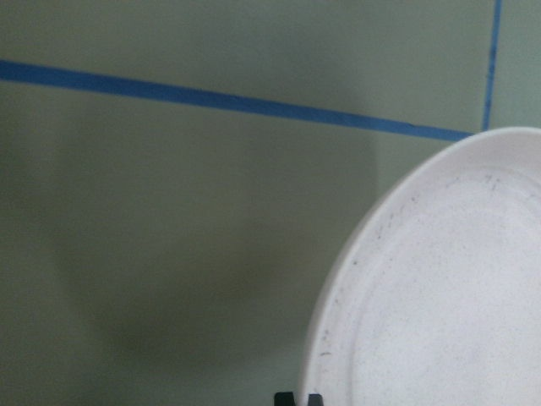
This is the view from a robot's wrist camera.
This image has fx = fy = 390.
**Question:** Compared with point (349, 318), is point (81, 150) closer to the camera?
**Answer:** no

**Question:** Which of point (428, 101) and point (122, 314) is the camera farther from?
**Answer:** point (428, 101)

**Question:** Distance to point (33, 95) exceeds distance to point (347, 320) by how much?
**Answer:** 3.3 cm

